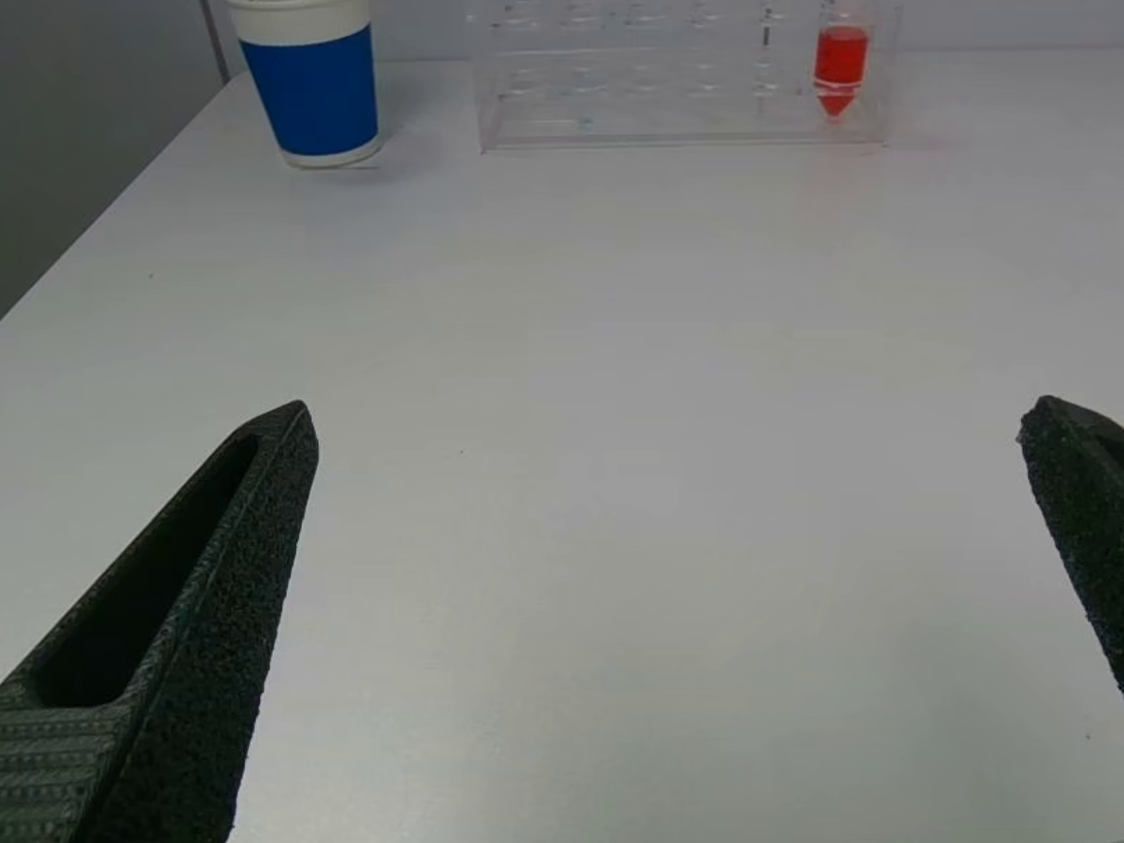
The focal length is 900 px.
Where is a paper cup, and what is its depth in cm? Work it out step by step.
Position in the image: (298, 25)
Endpoints: (250, 70), (371, 62)
Size in the image = √((371 − 250)² + (70 − 62)²) = 121 px
Physical size ≈ 6.4 cm
Depth = focal length × physical size ÷ size in the image = 900 × 6.4 ÷ 121 = 47.6 cm
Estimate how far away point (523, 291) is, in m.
0.41
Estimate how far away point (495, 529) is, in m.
0.30
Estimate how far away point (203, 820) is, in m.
0.08
